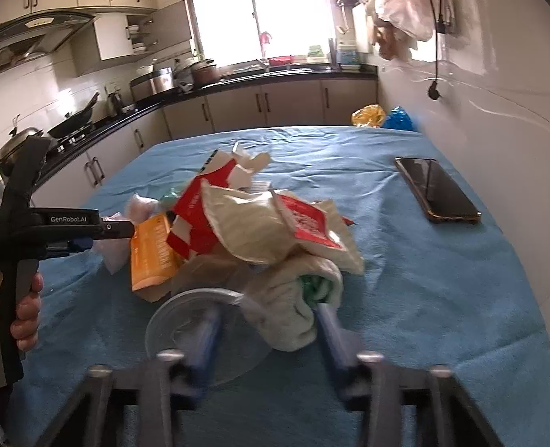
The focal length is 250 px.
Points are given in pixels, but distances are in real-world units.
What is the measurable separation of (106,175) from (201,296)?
1.30m

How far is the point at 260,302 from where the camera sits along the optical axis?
136mm

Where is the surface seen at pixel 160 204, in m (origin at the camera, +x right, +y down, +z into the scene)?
(-0.136, -0.025, 0.271)

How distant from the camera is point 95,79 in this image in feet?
4.28

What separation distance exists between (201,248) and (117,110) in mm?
1947

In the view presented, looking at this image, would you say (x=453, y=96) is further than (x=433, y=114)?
No

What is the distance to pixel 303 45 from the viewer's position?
1578 mm

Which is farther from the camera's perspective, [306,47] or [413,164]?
[306,47]

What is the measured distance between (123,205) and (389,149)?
475 millimetres

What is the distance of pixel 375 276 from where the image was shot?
0.621 feet

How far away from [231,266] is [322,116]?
1.46 meters

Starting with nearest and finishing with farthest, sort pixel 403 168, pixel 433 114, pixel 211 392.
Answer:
pixel 211 392
pixel 403 168
pixel 433 114

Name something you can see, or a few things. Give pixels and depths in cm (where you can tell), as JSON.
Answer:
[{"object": "dark phone", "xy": [437, 188], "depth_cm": 27.5}, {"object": "blue cloth", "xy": [413, 288], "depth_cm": 17.3}, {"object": "pale crumpled wad", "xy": [293, 309], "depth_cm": 13.9}, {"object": "clear plastic lid", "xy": [177, 321]}]

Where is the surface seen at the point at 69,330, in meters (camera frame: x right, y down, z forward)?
(-0.211, 0.104, 0.167)

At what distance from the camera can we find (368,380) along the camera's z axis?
0.204 feet

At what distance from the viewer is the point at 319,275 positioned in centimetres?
14.0

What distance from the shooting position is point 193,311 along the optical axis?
0.367 feet

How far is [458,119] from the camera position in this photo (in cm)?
45.0
